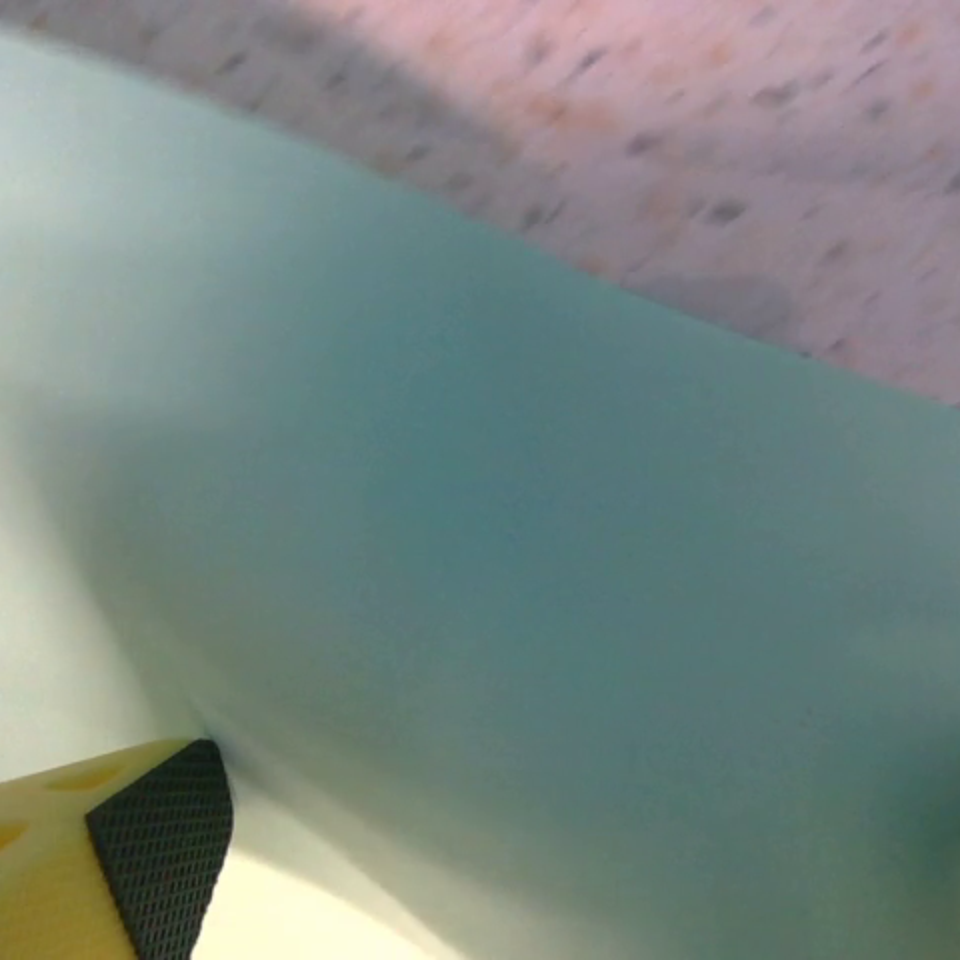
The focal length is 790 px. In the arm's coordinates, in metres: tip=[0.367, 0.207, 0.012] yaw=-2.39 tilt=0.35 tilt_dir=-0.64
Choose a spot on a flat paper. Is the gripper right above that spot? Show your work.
Flat paper: pixel (549, 601)
Where the gripper would land: (604, 761)
Gap right in the image ≈ -0.006 m
Gap up in the image ≈ 0.021 m
Image right, in the arm's axes = (cos(yaw), sin(yaw)) = (cos(-2.39), sin(-2.39)) = (-0.731, -0.683)
Image up, in the arm's axes = (-sin(yaw), cos(yaw)) = (0.683, -0.731)
Move = gap right × image right + gap up × image up = -0.006 × (-0.731, -0.683) + 0.021 × (0.683, -0.731) = (0.019, -0.011) m
New position = tip + move = (0.367, 0.207) + (0.019, -0.011) = (0.386, 0.196) m
Distance to move = √(0.019² + (-0.011)²) = 0.022 m
Lined up (within 0.02 m)? 0.022 ≥ 0.02, so no
